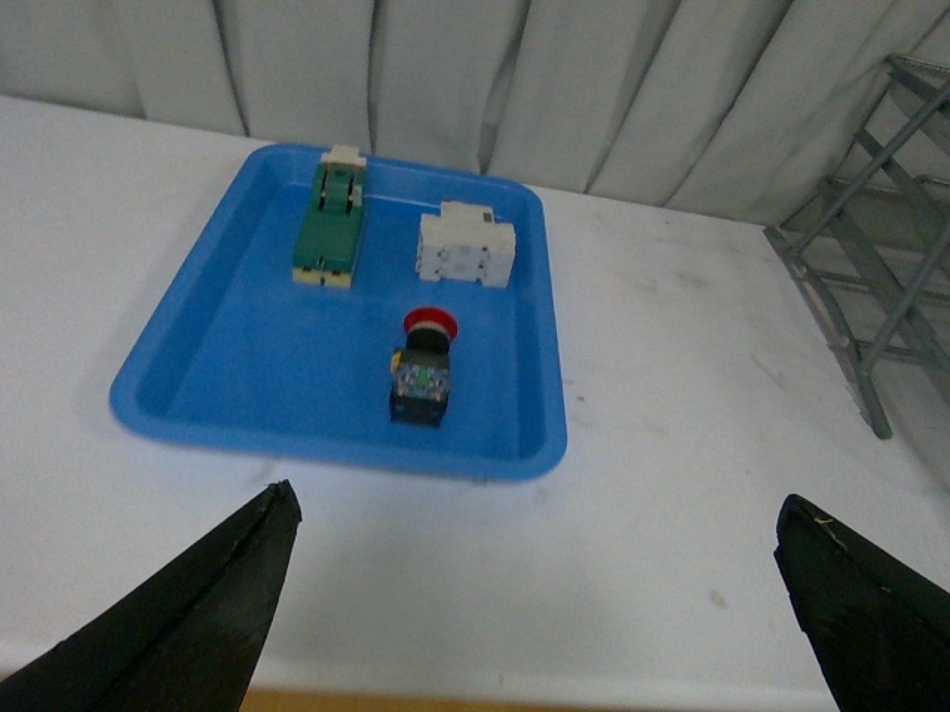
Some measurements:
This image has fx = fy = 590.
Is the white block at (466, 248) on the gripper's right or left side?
I'd say left.
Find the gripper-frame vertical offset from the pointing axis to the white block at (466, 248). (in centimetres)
Go 8.3 centimetres down.
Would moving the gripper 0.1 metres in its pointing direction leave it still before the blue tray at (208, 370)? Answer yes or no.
Yes.
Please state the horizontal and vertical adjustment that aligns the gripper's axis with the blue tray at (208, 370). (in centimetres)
Shift 18.0 centimetres left and 12.5 centimetres down.
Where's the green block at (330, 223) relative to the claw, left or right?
Looks like left.
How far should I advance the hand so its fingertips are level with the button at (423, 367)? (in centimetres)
Still 24.5 centimetres.
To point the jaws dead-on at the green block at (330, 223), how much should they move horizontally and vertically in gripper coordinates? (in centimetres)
You'd move 12.0 centimetres left and 6.5 centimetres down.
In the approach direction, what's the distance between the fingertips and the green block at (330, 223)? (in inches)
14.8 inches forward.
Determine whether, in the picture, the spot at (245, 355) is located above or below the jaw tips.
In the picture, the spot at (245, 355) is above the jaw tips.
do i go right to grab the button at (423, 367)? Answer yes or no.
No.
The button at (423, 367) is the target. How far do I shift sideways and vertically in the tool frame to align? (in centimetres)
Move the gripper 4.0 centimetres left and 11.9 centimetres down.
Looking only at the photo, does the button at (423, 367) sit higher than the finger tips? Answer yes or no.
Yes.
